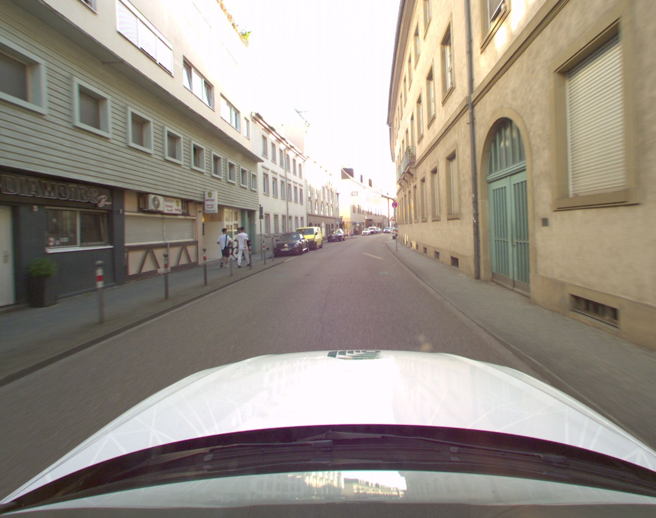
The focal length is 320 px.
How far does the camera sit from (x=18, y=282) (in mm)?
7503

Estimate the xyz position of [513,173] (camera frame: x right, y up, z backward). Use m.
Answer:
(4.20, 1.90, -6.90)

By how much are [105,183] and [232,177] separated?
9.71m

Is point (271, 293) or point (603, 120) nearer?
point (603, 120)

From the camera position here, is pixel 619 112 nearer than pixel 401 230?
Yes

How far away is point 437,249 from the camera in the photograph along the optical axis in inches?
531

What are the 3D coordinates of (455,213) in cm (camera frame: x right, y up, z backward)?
(425, 149, -1037)

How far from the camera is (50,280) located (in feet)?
25.3

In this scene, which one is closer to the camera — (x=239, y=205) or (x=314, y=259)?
(x=314, y=259)

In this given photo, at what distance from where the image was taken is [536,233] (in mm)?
5739

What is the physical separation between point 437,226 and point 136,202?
11.2 m

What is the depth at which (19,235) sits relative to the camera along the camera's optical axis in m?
7.44

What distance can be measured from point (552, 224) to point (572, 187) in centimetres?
66

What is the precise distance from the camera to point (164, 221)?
499 inches

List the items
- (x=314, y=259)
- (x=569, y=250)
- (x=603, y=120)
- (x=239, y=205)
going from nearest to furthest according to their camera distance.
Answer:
(x=603, y=120)
(x=569, y=250)
(x=314, y=259)
(x=239, y=205)

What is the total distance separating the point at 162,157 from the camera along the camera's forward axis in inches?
464

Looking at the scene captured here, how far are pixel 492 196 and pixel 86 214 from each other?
429 inches

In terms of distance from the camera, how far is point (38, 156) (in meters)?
7.28

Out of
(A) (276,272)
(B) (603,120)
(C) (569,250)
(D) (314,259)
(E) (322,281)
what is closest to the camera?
(B) (603,120)

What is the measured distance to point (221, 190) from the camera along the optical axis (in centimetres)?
1678

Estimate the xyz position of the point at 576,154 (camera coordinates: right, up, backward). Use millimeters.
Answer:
(3899, 1614, -4680)

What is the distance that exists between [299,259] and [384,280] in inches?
335

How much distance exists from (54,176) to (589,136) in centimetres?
1080
